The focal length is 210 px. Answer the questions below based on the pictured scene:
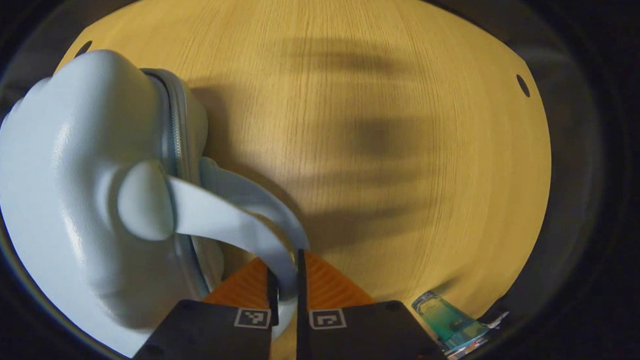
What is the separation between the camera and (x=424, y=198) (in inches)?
7.83

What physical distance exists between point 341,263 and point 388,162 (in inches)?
4.70

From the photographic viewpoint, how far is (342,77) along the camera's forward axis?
6.94 inches

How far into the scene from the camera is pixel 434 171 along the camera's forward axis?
0.198 m

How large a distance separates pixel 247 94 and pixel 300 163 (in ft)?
0.285

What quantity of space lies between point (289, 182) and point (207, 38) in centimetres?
20.1

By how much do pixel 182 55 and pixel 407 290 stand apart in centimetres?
40.9

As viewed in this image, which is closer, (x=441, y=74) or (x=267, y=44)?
(x=267, y=44)

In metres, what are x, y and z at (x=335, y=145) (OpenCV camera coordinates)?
(0.014, -0.034, 0.180)

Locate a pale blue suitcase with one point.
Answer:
[71,192]

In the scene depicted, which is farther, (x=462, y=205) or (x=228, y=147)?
(x=462, y=205)

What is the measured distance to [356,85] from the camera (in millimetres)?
179

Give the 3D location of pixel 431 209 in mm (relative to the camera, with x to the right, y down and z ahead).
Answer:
(122, 37, 202)

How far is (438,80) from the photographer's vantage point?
0.633ft

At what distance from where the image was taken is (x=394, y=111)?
0.187 metres

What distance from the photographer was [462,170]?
20.5 cm

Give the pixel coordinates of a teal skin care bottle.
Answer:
(450, 320)

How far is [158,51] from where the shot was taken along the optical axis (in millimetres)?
140

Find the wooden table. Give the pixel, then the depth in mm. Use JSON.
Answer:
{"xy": [369, 63], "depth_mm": 179}

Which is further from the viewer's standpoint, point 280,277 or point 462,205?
point 462,205
